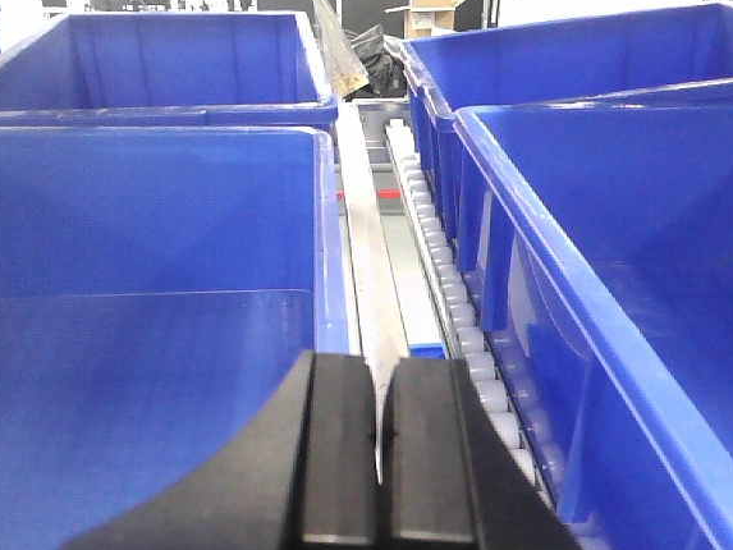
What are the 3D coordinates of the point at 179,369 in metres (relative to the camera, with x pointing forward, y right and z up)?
(0.492, -0.145, -0.073)

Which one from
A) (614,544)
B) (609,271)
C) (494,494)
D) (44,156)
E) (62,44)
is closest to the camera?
(494,494)

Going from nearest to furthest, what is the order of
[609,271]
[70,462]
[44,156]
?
[70,462], [44,156], [609,271]

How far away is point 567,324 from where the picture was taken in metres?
0.34

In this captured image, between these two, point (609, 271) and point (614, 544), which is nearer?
point (614, 544)

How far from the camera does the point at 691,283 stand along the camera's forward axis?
62.0cm

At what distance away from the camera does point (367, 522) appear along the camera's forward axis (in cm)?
8.2

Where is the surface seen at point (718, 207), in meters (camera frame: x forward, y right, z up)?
(0.627, 0.348, 0.067)

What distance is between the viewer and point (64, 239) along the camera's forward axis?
53.8 cm

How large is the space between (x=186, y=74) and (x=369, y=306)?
580mm

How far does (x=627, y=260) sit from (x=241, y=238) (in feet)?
1.29

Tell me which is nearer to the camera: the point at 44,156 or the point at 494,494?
the point at 494,494

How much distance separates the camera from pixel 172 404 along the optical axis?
46.1cm

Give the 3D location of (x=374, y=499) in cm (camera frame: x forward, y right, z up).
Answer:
(8.6, 0.1, -3.0)

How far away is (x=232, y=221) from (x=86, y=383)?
17.1 cm

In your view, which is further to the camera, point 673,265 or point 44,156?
point 673,265

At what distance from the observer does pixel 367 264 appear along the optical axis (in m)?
0.59

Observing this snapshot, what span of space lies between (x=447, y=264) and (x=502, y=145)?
13.8cm

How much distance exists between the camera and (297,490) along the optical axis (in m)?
0.08

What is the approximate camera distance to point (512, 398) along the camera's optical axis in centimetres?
49.1

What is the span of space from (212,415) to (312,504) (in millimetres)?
389

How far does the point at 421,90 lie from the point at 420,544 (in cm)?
64.9

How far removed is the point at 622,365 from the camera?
269 mm
